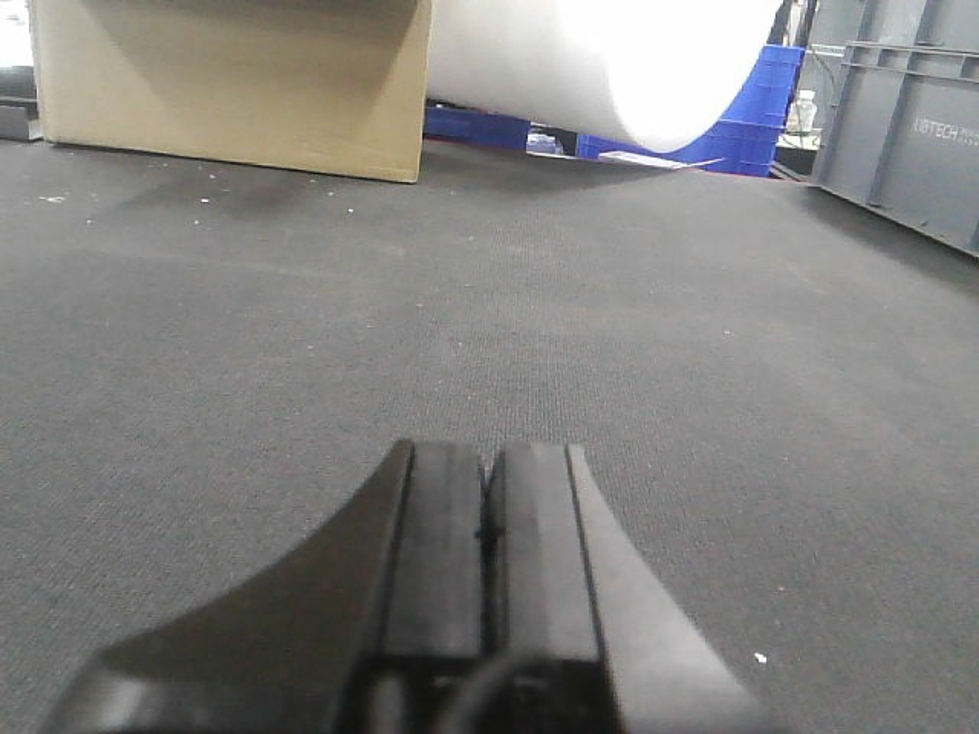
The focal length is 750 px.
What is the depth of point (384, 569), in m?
0.080
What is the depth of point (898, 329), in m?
0.660
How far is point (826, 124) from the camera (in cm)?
113.7
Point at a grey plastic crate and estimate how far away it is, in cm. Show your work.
Position in the image: (898, 153)
Endpoints: (895, 219), (913, 47)
Size in the image = √((913 − 895)² + (219 − 47)²) = 173 px
True size ≈ 22.7 cm
Distance from the camera = focal length × true size / size in the image = 750 × 22.7 / 173 = 98.4 cm
